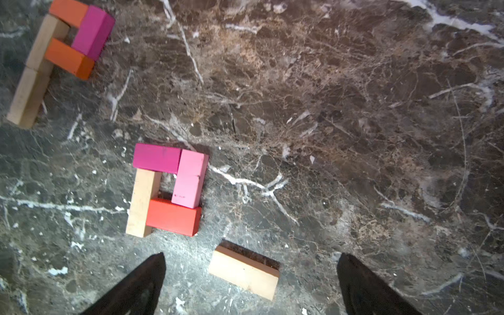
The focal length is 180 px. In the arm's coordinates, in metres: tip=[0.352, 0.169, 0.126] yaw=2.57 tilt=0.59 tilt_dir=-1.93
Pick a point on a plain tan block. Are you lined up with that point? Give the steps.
Plain tan block: pixel (240, 270)
Where the gripper would land: (264, 220)
Gap right in the picture ≈ -0.025 m
Gap up in the picture ≈ -0.048 m
Picture right, in the arm's axes = (cos(yaw), sin(yaw)) = (cos(2.57), sin(2.57)) = (-0.841, 0.541)
Picture up, in the arm's axes = (-sin(yaw), cos(yaw)) = (-0.541, -0.841)
Move = gap right · picture right + gap up · picture up = -0.025 · (-0.841, 0.541) + (-0.048) · (-0.541, -0.841) = (0.047, 0.027) m
Target = tip + move = (0.352, 0.169) + (0.047, 0.027) = (0.399, 0.196) m
Distance to move = √(0.047² + 0.027²) = 0.054 m
Lined up (within 0.02 m)? 0.054 ≥ 0.02, so no
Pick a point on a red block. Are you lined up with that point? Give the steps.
Red block: pixel (170, 217)
Where the gripper would land: (264, 220)
Gap right in the picture ≈ -0.108 m
Gap up in the picture ≈ 0.002 m
Picture right, in the arm's axes = (cos(yaw), sin(yaw)) = (cos(2.57), sin(2.57)) = (-0.841, 0.541)
Picture up, in the arm's axes = (-sin(yaw), cos(yaw)) = (-0.541, -0.841)
Move = gap right · picture right + gap up · picture up = -0.108 · (-0.841, 0.541) + 0.002 · (-0.541, -0.841) = (0.090, -0.060) m
Target = tip + move = (0.352, 0.169) + (0.090, -0.060) = (0.442, 0.109) m
Distance to move = √(0.090² + (-0.060)²) = 0.108 m
Lined up (within 0.02 m)? 0.108 ≥ 0.02, so no
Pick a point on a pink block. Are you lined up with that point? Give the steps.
Pink block: pixel (97, 24)
Where the gripper would land: (264, 220)
Gap right in the picture ≈ -0.220 m
Gap up in the picture ≈ 0.234 m
Picture right, in the arm's axes = (cos(yaw), sin(yaw)) = (cos(2.57), sin(2.57)) = (-0.841, 0.541)
Picture up, in the arm's axes = (-sin(yaw), cos(yaw)) = (-0.541, -0.841)
Move = gap right · picture right + gap up · picture up = -0.220 · (-0.841, 0.541) + 0.234 · (-0.541, -0.841) = (0.058, -0.316) m
Target = tip + move = (0.352, 0.169) + (0.058, -0.316) = (0.410, -0.147) m
Distance to move = √(0.058² + (-0.316)²) = 0.321 m
Lined up (within 0.02 m)? 0.321 ≥ 0.02, so no
